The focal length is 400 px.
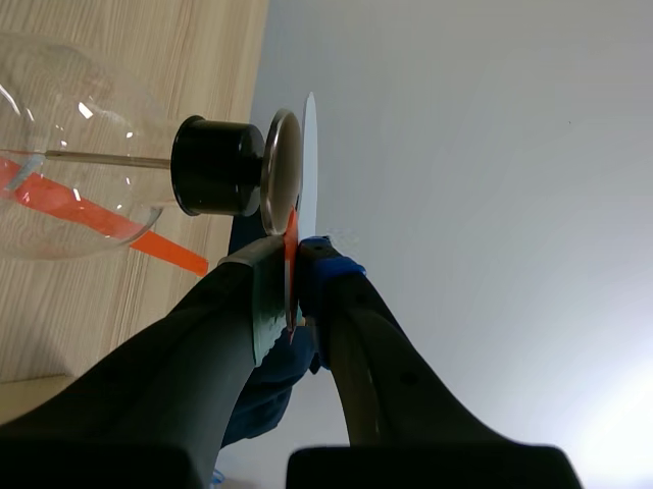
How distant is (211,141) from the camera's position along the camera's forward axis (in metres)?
0.143

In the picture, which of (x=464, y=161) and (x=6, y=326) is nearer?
(x=6, y=326)

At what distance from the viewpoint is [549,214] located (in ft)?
2.580

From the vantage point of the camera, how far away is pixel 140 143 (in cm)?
14.4

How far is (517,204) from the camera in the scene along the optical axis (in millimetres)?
785

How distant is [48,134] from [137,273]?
0.215 meters

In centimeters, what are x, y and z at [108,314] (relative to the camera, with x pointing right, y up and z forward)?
(-16.8, -5.4, 29.6)

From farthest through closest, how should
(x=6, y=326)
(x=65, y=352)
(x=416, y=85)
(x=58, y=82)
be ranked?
(x=416, y=85)
(x=65, y=352)
(x=6, y=326)
(x=58, y=82)

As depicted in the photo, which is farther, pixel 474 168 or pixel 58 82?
pixel 474 168

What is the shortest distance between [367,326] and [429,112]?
0.717 meters

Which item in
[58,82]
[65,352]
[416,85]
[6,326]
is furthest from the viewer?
[416,85]

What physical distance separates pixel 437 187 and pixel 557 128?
0.235m

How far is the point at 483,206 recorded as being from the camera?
79.5 centimetres

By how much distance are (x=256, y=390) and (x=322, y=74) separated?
547mm

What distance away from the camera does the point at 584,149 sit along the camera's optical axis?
0.725 meters

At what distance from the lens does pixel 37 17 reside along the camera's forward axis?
0.215m

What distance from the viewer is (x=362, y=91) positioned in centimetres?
72.5

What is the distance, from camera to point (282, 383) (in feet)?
1.908

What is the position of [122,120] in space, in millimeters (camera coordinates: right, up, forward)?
(-76, 44, 144)

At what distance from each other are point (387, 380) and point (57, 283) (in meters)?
0.253

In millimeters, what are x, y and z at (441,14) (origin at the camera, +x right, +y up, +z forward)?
(181, 380, 660)

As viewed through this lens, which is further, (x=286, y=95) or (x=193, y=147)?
(x=286, y=95)

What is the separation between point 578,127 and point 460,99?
218 millimetres
